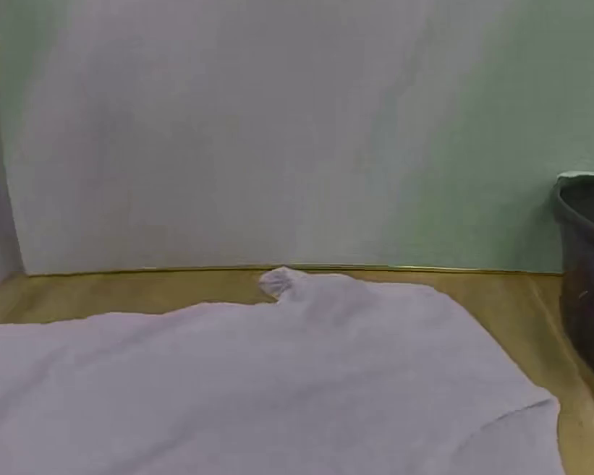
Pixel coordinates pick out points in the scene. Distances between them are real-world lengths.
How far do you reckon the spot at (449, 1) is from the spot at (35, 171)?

0.672 m.

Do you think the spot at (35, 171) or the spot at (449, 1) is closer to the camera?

The spot at (449, 1).

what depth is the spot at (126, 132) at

0.576 m.

